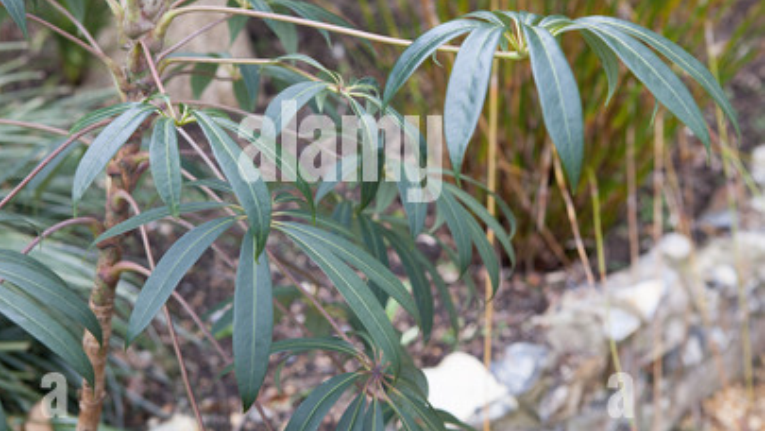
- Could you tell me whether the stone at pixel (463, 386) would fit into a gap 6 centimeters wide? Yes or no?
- no
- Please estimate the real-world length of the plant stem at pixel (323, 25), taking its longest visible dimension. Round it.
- My estimate is 25 centimeters.
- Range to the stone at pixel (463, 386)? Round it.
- It's roughly 150 centimeters from the lens.
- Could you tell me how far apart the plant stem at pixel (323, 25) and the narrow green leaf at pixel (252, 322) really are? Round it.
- Around 23 centimeters, point to point.
